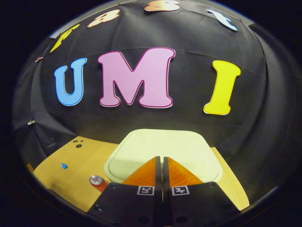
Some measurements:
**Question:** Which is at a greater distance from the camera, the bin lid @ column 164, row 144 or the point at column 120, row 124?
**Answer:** the point at column 120, row 124

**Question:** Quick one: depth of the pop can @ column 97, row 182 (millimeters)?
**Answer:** roughly 232 millimeters

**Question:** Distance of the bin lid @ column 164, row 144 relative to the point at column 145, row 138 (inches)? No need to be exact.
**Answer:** roughly 2 inches

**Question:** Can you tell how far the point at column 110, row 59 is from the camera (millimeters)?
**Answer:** roughly 374 millimeters

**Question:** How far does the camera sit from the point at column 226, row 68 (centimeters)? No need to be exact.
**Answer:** roughly 31 centimeters

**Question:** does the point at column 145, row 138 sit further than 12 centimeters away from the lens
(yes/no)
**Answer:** yes

